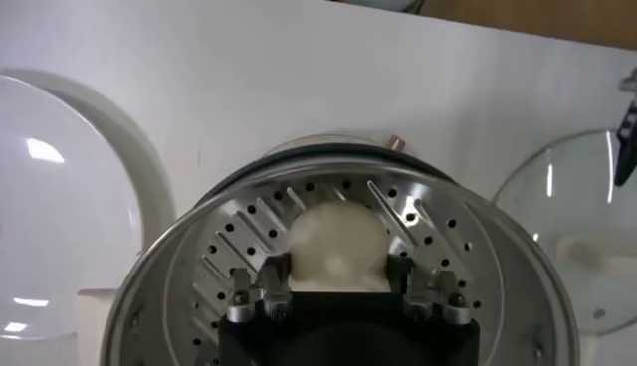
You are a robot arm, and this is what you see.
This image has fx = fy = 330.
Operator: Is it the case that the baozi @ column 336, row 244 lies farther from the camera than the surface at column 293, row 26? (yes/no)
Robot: No.
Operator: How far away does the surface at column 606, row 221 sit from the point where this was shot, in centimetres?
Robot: 41.9 cm from the camera.
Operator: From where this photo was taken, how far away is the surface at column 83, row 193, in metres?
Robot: Roughly 0.380 m.
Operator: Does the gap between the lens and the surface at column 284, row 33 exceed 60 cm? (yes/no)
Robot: No.
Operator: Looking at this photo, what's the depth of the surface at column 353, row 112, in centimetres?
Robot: That's 37.8 cm.
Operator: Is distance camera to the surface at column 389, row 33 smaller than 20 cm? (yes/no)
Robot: No.
